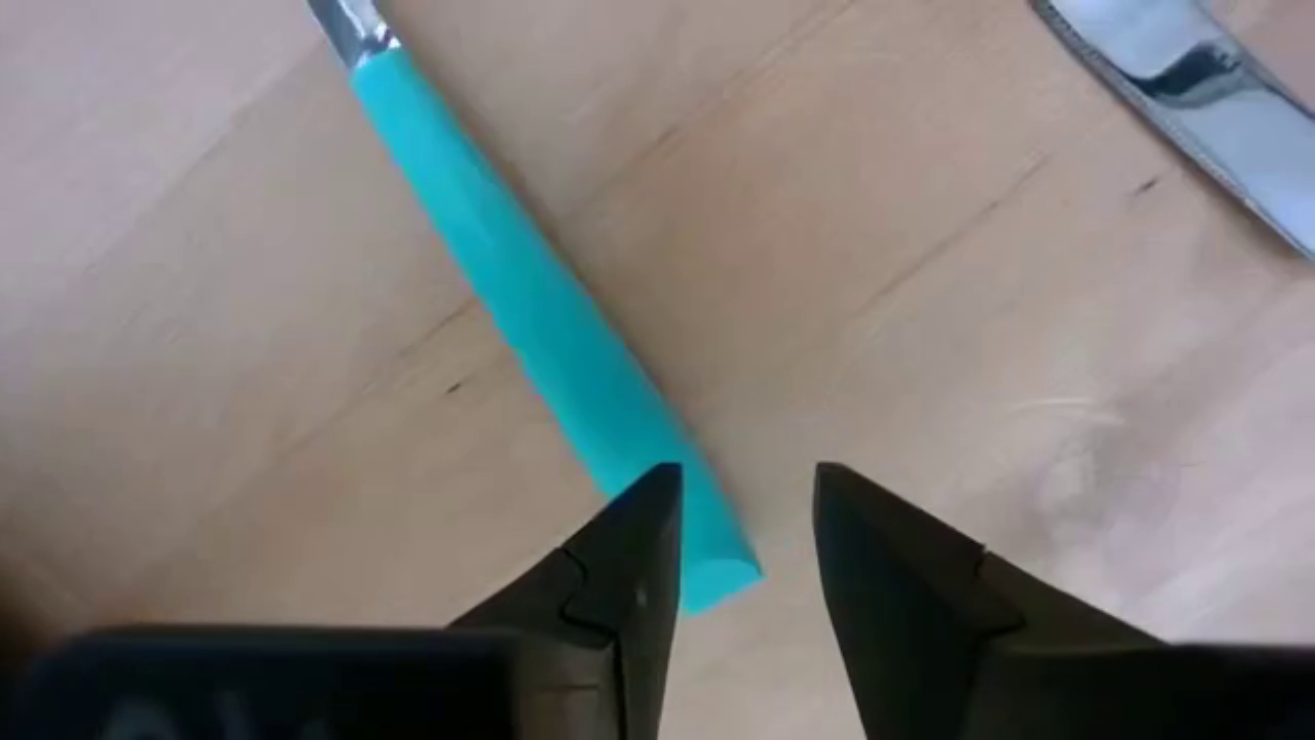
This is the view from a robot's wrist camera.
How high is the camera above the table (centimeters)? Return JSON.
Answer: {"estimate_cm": 12.3}
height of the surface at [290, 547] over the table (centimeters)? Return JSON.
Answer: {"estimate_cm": 0.0}
